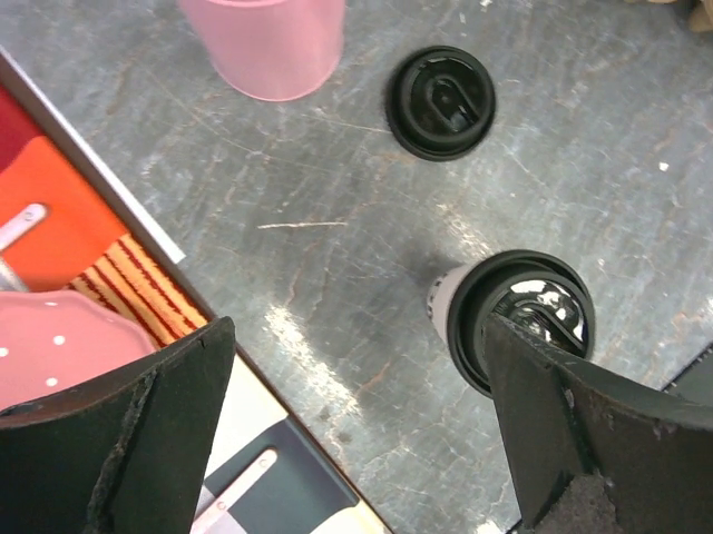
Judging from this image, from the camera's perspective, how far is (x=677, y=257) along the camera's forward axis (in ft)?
1.231

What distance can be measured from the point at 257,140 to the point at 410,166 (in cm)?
12.1

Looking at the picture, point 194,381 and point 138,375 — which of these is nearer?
point 138,375

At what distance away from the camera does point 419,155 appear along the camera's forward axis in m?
0.346

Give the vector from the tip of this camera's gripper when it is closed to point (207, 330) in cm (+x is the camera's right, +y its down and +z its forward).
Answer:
(-4.3, -0.1, -2.3)

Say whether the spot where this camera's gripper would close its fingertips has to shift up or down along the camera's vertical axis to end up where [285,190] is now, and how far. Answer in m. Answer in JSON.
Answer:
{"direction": "up", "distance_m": 0.080}

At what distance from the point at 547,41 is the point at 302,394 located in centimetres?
35.1

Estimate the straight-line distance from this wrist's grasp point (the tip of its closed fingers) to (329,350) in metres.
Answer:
0.210

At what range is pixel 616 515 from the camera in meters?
0.074

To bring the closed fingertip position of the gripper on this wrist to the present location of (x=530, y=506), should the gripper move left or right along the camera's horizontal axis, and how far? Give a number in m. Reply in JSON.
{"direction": "right", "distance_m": 0.044}

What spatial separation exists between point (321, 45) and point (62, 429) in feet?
0.897

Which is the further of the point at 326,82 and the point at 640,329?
the point at 640,329

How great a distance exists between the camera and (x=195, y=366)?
4.48 inches

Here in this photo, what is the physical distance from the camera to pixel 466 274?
0.253 metres

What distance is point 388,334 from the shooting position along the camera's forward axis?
1.168 ft

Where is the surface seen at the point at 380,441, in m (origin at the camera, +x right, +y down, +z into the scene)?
(0.015, 0.143, 0.360)

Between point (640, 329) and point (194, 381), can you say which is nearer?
point (194, 381)

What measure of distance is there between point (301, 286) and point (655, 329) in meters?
0.308

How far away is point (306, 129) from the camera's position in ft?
1.121

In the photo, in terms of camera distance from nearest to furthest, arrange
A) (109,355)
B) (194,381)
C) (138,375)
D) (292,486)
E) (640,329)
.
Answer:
(138,375) → (194,381) → (109,355) → (292,486) → (640,329)

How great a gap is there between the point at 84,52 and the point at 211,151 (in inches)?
4.61

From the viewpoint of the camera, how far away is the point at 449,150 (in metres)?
0.347

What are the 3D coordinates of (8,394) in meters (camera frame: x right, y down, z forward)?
(-0.264, 0.094, 0.322)

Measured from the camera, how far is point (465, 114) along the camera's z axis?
0.334 metres

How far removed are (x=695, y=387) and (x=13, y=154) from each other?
58.5 centimetres

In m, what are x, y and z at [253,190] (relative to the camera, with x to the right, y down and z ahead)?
(-0.085, -0.061, 0.340)

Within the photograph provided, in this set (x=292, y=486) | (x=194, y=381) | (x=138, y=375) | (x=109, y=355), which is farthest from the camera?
(x=292, y=486)
